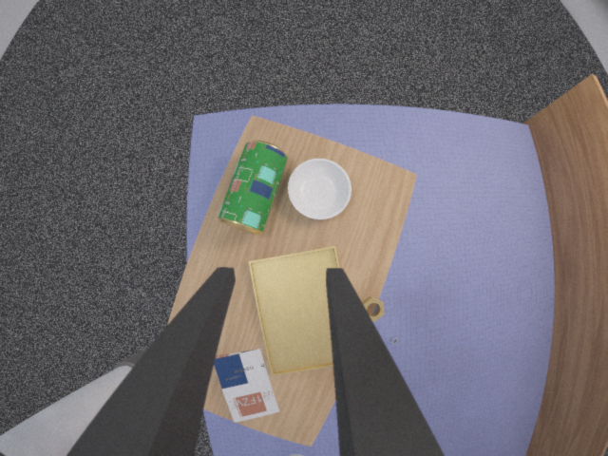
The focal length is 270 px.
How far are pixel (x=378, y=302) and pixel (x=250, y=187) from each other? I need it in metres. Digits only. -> 0.24
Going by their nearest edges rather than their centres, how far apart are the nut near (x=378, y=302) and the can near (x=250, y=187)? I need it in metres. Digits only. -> 0.17
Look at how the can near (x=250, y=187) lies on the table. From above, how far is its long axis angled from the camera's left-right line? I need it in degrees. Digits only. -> 73
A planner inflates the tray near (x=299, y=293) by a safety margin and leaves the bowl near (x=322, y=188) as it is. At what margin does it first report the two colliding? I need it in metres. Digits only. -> 0.04
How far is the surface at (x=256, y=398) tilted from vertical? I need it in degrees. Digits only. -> 76
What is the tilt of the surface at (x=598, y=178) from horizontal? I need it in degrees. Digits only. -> 90
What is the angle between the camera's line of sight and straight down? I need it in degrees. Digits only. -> 7
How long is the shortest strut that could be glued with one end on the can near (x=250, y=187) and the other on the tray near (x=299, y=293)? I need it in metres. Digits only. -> 0.04
